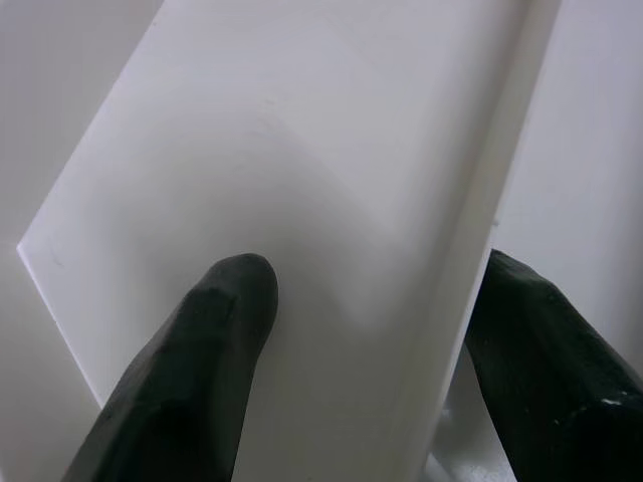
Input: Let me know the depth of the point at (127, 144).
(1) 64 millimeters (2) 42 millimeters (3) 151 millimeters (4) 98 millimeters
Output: (3)
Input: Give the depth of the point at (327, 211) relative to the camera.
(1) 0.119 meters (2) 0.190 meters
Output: (1)
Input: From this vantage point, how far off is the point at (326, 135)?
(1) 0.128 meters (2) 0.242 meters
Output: (1)
